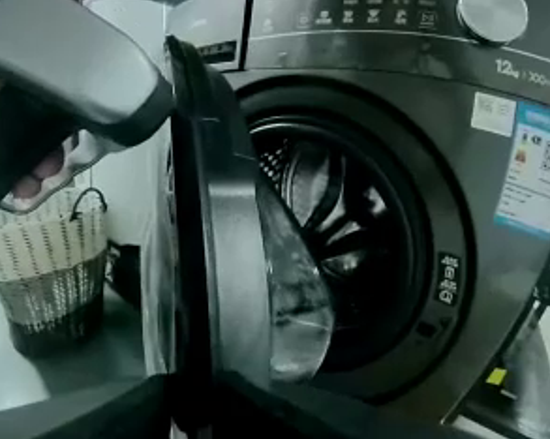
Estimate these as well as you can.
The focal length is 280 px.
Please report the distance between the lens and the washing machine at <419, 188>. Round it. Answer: roughly 30 centimetres
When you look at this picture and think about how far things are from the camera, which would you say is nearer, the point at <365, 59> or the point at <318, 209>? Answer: the point at <365, 59>
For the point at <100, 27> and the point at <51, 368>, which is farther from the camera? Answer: the point at <51, 368>
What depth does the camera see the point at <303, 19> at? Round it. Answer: roughly 31 centimetres
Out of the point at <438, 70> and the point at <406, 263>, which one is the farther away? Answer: the point at <406, 263>
